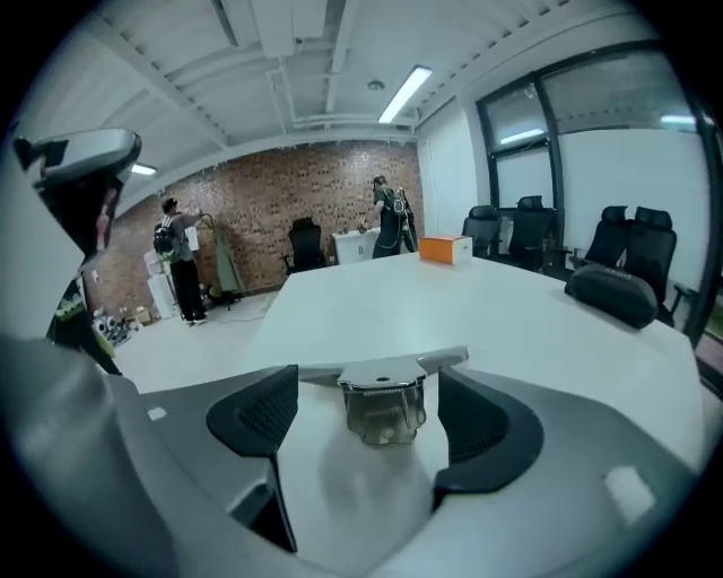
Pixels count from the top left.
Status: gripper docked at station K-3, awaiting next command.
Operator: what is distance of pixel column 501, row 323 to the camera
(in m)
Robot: 0.17 m
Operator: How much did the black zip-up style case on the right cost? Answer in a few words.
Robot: Can't tell from the photo.
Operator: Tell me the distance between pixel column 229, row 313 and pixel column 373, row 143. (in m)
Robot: 3.64 m
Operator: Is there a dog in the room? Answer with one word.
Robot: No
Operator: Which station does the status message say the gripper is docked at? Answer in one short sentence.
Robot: The gripper is docked at station K-3.
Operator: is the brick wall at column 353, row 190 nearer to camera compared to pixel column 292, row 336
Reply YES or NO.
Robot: NO
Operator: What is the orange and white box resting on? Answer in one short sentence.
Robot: The orange and white box is on the white table.
